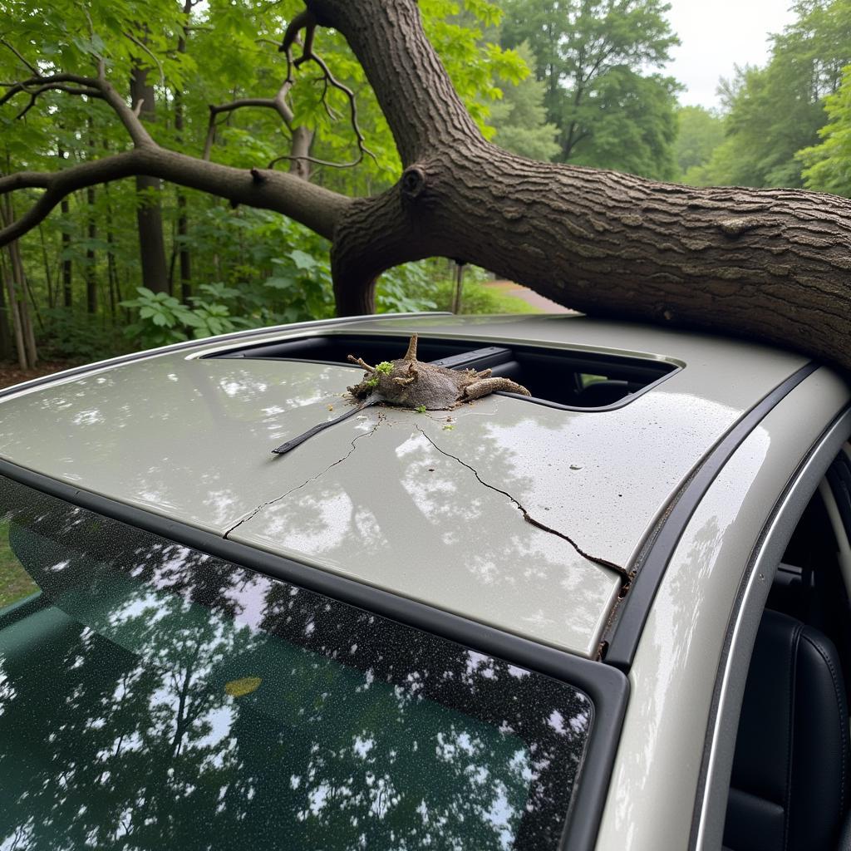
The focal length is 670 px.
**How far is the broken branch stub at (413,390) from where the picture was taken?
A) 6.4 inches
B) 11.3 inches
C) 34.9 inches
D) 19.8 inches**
C

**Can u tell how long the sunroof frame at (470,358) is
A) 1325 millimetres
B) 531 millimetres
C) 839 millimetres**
C

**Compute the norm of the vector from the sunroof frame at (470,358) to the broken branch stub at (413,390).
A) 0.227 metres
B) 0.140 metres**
A

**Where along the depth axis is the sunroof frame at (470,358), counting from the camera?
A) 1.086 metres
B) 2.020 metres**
A

